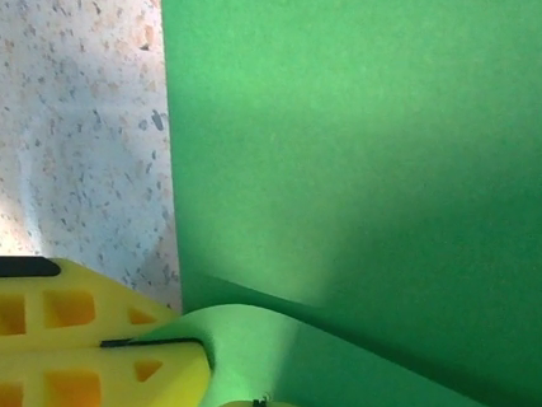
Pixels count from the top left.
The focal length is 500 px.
- the sheet seen at (x=420, y=150) z-depth: 72 mm.
- the surface at (x=84, y=135) depth estimate: 137 mm.
- est. distance the sheet seen at (x=420, y=150) to the surface at (x=84, y=135): 98 mm.
- the surface at (x=183, y=5) range from camera: 101 mm.
- the surface at (x=62, y=206) depth value: 155 mm.
- estimated 3D distance, the surface at (x=183, y=5) to the surface at (x=505, y=153): 68 mm.
